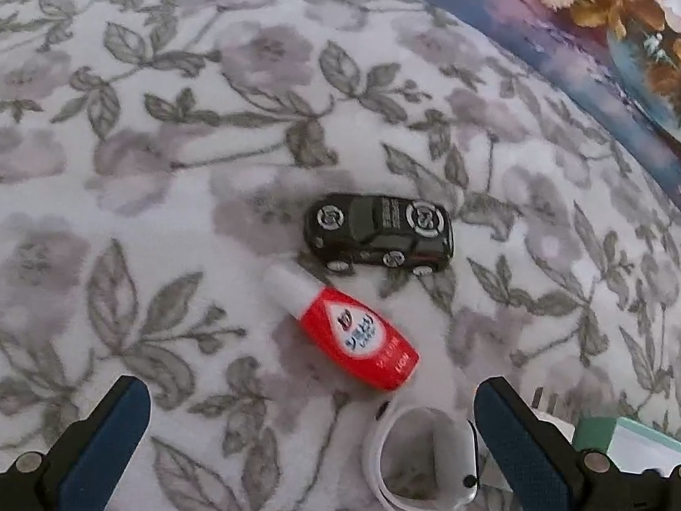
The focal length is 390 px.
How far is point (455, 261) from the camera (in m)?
0.20
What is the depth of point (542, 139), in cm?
24.3
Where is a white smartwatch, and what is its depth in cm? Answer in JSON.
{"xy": [422, 463], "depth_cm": 16.2}
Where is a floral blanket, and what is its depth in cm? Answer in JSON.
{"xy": [59, 189], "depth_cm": 16.8}
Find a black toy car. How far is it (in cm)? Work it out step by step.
Pixel: (378, 233)
Edge pixels: (304, 231), (453, 236)
Size in pixels = √((453 − 304)² + (236 − 231)²) = 149 px
True size ≈ 7.0 cm
Distance from the camera = focal length × true size / size in pixels = 390 × 7.0 / 149 = 18.3 cm
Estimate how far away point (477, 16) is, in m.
0.27
